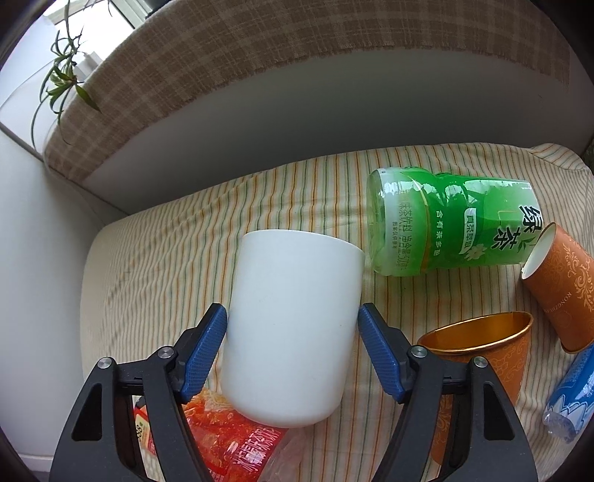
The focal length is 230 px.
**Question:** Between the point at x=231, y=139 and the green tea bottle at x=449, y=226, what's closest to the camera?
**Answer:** The green tea bottle at x=449, y=226.

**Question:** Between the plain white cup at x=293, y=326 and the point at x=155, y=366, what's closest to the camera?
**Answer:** The point at x=155, y=366.

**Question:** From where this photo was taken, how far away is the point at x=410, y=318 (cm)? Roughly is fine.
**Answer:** ~13 cm.

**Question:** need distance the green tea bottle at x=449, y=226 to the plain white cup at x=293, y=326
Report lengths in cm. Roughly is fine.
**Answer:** ~9 cm.

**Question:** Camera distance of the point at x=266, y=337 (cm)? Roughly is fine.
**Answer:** ~9 cm.

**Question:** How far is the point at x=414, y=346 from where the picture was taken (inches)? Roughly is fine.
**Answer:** ~3 in.

